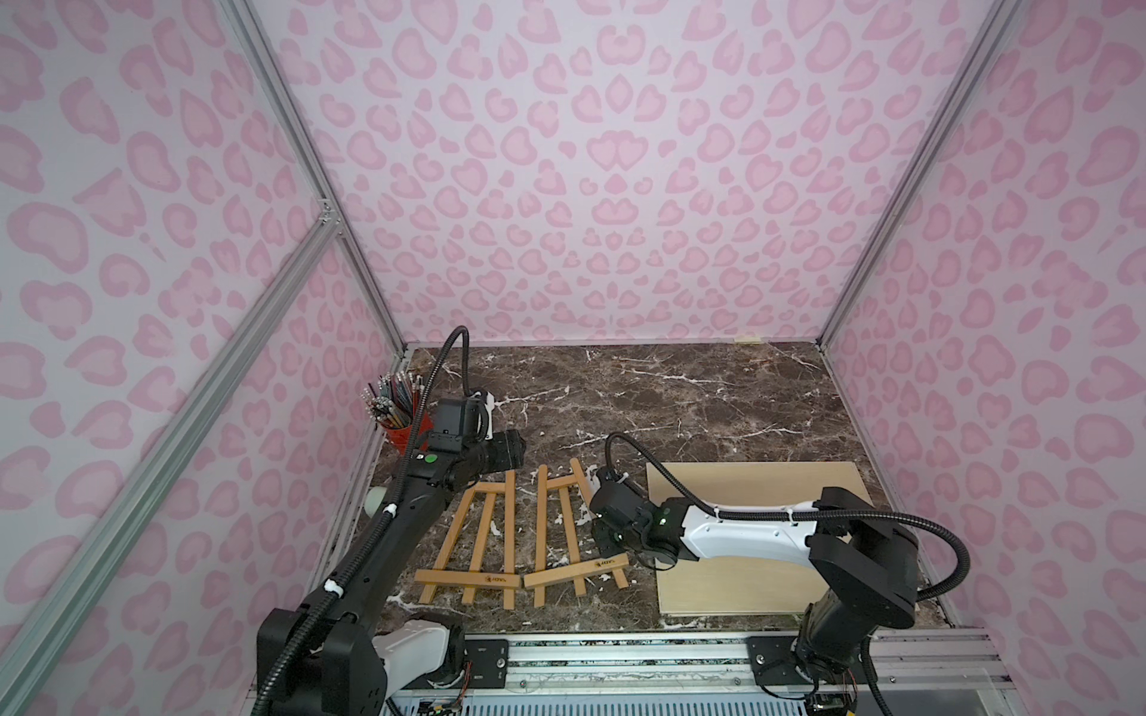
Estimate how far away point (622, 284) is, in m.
1.136
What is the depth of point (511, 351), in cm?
122.8
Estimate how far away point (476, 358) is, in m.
1.216
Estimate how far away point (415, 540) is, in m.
0.516
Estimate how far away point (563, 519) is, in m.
0.911
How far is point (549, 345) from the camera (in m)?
1.247
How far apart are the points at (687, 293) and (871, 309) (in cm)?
44.2
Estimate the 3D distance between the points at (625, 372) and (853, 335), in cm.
60.0
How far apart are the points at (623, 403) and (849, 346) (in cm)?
62.5
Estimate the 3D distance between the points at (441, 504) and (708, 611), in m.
0.530
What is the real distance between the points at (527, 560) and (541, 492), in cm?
13.6
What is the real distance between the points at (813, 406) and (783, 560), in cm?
68.6
